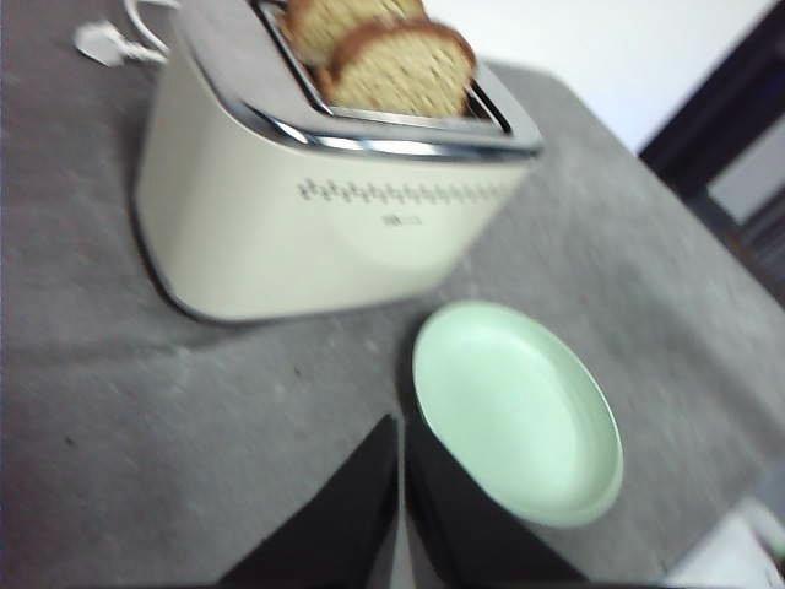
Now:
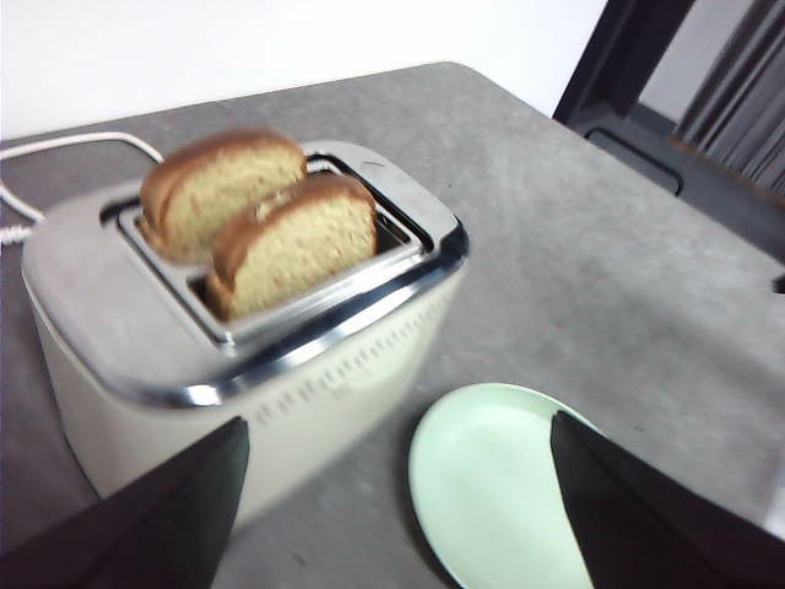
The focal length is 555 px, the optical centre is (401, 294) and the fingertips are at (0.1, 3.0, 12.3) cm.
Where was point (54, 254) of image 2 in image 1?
[206, 5]
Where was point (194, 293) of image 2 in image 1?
[307, 72]
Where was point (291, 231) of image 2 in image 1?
[403, 52]
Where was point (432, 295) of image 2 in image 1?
[497, 169]
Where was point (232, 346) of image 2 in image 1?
[327, 116]
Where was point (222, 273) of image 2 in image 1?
[334, 65]
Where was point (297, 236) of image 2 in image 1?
[405, 61]
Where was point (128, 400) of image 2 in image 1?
[231, 111]
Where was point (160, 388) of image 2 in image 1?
[264, 111]
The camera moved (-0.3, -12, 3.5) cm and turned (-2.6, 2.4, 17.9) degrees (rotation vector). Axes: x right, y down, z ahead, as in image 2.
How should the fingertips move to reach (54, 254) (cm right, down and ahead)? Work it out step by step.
In image 1: (206, 5)
Lens distortion: small
Corrected for the turn = (206, 5) rotated by (2.6, -2.4, -17.9) degrees = (88, 48)
Shift in y = 48 − 254 = -206 px
Pixels from centre = 48 − 294 = -246 px
Depth = (focal length × move down − pixels from centre × move ahead) ÷ shift = (555 × (-12) − (-246) × 3.5) ÷ (-206) = (-6660 − (-861)) ÷ (-206) = -5799 ÷ (-206) = 28.2 cm
Right of the camera = (x − centre x) × depth ÷ focal length = (54 − 401) × 28.2 ÷ 555 = -17.6 cm
Down from the camera = (y − centre y) × depth ÷ focal length = (254 − 294) × 28.2 ÷ 555 = -2.0 cm
Offset = (right, down, depth) − fingertips = (-17.6, -2.0, 28.2) − (0.1, 3.0, 12.3) = (-17.7, -5.0, 15.9) cm
Between the fingers? no
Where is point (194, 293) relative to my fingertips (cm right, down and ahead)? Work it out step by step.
In image 1: (307, 72)
Lens distortion: small
Corrected for the turn = (307, 72) rotated by (2.6, -2.4, -17.9) degrees = (212, 85)
Shift in y = 85 − 293 = -208 px
Pixels from centre = 85 − 294 = -209 px
Depth = (focal length × move down − pixels from centre × move ahead) ÷ shift = (555 × (-12) − (-209) × 3.5) ÷ (-208) = (-6660 − (-731.5)) ÷ (-208) = -5928.5 ÷ (-208) = 28.5 cm
Right of the camera = (x − centre x) × depth ÷ focal length = (194 − 401) × 28.5 ÷ 555 = -10.6 cm
Down from the camera = (y − centre y) × depth ÷ focal length = (293 − 294) × 28.5 ÷ 555 = -0.1 cm
Offset = (right, down, depth) − fingertips = (-10.6, -0.1, 28.5) − (0.1, 3.0, 12.3) = (-10.7, -3.1, 16.2) cm
Between the fingers? no
